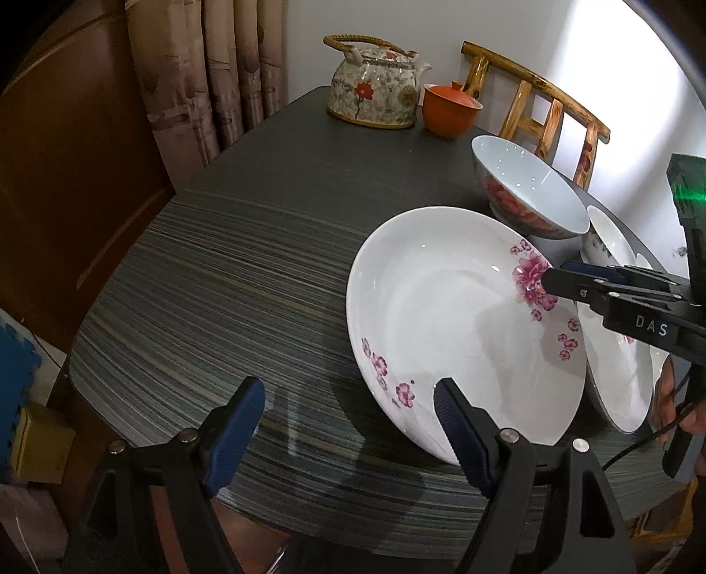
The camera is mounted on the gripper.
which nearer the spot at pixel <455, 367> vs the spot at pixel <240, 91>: The spot at pixel <455, 367>
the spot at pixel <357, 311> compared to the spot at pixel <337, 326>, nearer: The spot at pixel <357, 311>
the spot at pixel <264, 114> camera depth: 65 centimeters
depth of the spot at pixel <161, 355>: 14 centimeters
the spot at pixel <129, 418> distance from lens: 12 centimeters
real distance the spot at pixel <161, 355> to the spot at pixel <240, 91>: 75 centimeters
